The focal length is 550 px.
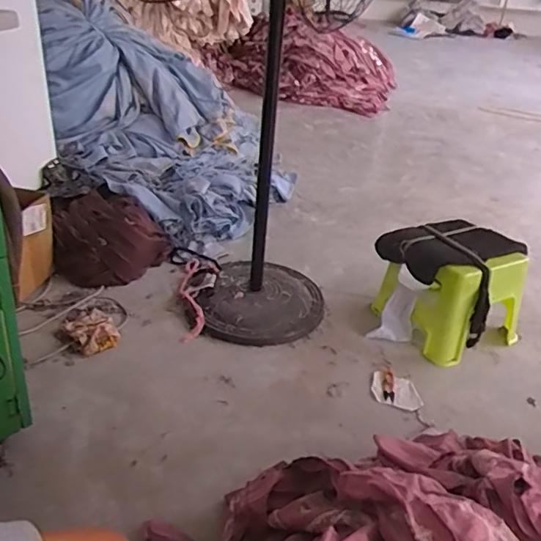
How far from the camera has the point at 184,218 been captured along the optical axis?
178.7 centimetres

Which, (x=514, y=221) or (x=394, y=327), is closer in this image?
(x=394, y=327)

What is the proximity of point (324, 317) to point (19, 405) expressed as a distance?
819 millimetres

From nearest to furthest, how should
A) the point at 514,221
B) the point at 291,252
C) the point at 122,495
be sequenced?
the point at 122,495, the point at 291,252, the point at 514,221

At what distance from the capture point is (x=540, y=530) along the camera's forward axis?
2.217 ft

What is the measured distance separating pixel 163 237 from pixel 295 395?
0.68 meters

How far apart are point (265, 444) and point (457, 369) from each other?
56.9 cm

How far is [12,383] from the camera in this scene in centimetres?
97.4

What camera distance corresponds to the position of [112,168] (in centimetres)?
189.6

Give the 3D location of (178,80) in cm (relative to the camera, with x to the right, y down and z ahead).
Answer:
(-34.8, -72.0, 207.5)

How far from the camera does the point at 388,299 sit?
1.48 meters

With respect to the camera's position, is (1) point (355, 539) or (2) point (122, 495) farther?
(2) point (122, 495)

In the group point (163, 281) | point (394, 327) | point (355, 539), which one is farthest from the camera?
point (163, 281)

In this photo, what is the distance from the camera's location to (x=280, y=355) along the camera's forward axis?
55.47 inches

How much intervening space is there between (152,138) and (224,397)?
1112mm

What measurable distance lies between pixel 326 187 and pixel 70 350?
1367 mm

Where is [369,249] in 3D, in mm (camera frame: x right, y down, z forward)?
(343, -72, 1892)

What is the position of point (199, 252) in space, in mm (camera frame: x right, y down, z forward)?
(-235, -59, 1800)

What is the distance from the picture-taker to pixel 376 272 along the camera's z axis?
5.830 feet

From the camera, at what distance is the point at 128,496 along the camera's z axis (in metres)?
1.02

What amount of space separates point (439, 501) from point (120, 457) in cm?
69.6

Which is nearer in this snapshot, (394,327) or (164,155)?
(394,327)

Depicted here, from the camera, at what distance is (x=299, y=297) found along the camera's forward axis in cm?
158.2
